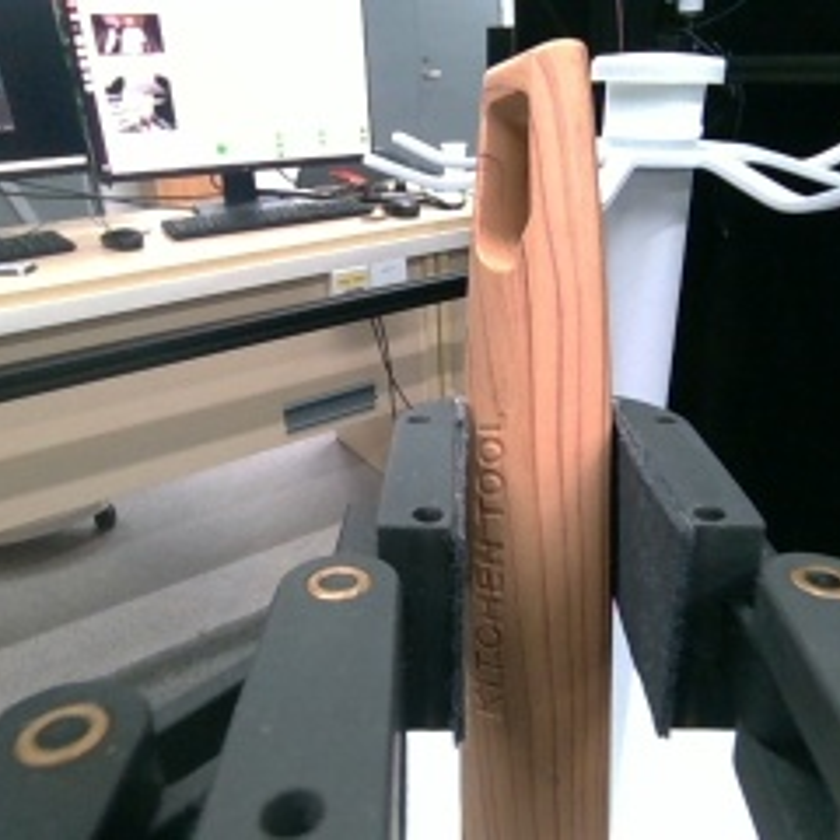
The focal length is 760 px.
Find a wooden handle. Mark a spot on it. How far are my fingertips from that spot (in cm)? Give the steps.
Where the fingertips would meet: at (520, 470), depth ≈ 11.4 cm
Wooden handle: at (533, 750), depth ≈ 9.7 cm
Forward = object depth − fingertip depth = 9.7 − 11.4 = -1.7 cm
Right of the fingertips ≈ 0.0 cm
Down from the fingertips ≈ 3.5 cm
Straight-line distance = √(forward² + right² + down²) = √((-1.7)² + 0.0² + 3.5²) = 3.9 cm
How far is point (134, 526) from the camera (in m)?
1.844
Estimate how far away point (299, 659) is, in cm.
6.1
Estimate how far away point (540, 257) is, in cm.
9.0
